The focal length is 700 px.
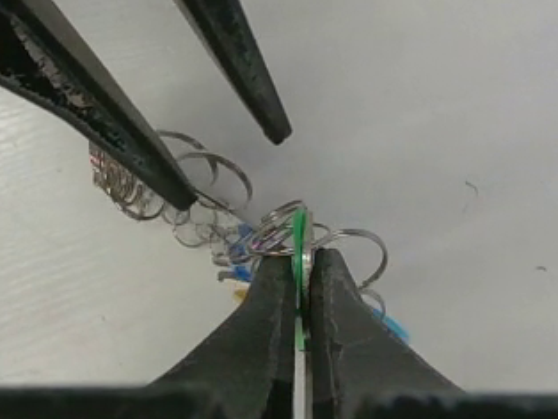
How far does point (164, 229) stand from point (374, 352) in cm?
25.9

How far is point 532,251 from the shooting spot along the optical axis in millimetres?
369

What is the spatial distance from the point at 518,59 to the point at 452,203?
9.0 centimetres

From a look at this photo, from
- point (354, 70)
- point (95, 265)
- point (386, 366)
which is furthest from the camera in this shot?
point (354, 70)

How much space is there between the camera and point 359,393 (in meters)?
0.07

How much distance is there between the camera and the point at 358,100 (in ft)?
1.18

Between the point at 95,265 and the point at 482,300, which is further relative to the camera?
the point at 482,300

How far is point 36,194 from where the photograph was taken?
33.2 cm

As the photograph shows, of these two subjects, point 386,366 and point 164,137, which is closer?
point 386,366

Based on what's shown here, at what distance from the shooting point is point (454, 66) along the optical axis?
1.208 feet

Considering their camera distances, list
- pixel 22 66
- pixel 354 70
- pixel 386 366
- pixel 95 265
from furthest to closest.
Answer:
pixel 354 70, pixel 95 265, pixel 22 66, pixel 386 366

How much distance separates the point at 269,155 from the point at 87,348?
12.6cm

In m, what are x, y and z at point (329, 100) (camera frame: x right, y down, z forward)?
(0.027, -0.057, 0.356)

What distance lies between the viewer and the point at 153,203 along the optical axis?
1.112 feet

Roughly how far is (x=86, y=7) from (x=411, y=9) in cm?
16.7

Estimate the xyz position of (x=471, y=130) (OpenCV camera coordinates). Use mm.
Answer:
(104, -43, 368)

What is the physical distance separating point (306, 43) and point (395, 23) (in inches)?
1.98

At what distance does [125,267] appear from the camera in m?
0.34

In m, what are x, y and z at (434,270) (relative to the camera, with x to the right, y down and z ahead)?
(0.081, 0.032, 0.360)

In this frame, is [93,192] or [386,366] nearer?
[386,366]

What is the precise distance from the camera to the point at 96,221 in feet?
1.10

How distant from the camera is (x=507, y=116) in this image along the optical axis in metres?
0.37

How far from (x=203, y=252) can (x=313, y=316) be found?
0.784ft
